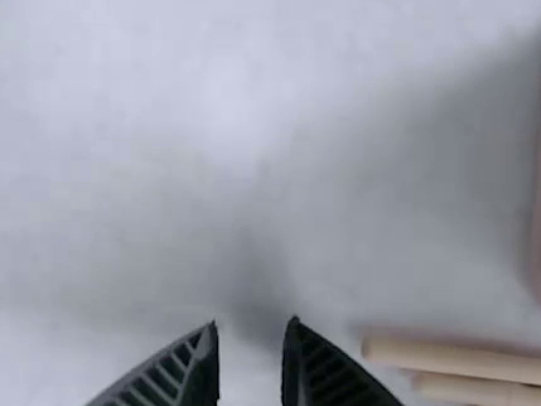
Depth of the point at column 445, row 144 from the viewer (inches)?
4.9 inches.
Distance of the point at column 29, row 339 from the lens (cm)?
13.2 centimetres.
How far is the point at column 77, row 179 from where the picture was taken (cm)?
12.6 centimetres.
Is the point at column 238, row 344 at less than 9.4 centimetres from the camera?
No.
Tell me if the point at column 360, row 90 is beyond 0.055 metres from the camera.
Yes.
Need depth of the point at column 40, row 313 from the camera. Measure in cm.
13.1 centimetres.
